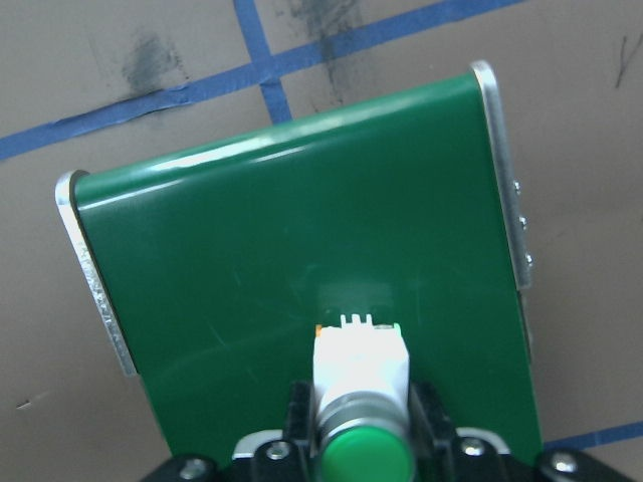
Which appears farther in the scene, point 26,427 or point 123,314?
point 26,427

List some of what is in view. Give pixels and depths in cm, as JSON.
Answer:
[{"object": "button", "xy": [362, 387], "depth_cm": 13.9}, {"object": "belt", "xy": [301, 251], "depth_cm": 17.1}]

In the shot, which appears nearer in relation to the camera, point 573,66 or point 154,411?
point 154,411

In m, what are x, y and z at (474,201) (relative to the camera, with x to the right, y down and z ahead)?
(0.052, -0.013, 0.165)

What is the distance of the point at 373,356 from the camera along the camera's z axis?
151 mm

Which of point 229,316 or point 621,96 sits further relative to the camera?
point 621,96

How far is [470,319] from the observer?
17.5 centimetres

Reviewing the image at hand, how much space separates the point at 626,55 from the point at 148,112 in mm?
232

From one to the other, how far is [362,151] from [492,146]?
0.148 feet

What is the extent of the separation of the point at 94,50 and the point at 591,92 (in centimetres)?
24.1

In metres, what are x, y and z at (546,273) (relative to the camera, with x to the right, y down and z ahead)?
(0.114, 0.019, 0.243)

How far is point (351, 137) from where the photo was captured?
16.2 cm

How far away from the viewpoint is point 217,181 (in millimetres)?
166

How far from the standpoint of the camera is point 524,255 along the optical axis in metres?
0.169

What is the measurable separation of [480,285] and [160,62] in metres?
0.180

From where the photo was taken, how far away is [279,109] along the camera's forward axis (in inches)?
9.01

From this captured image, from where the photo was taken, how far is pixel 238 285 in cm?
17.4

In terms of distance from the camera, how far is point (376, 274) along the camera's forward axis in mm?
172
